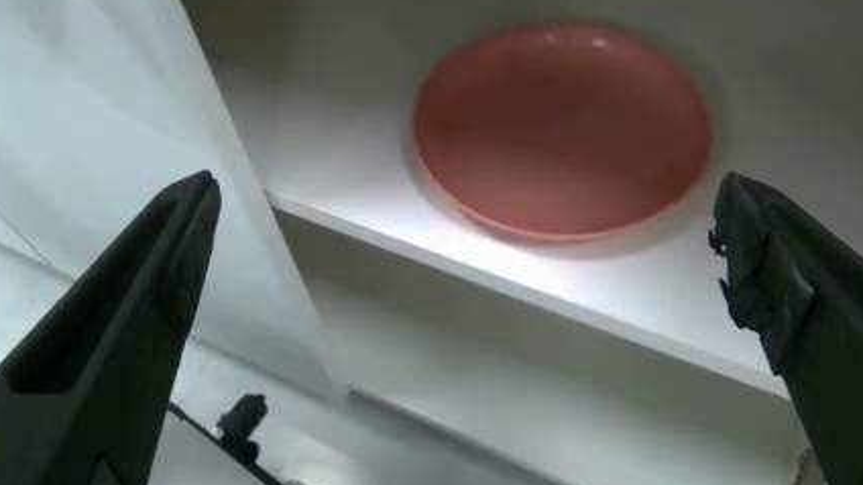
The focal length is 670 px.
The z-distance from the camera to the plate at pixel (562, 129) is 37.9 centimetres.
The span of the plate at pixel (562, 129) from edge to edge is 16.2 centimetres.
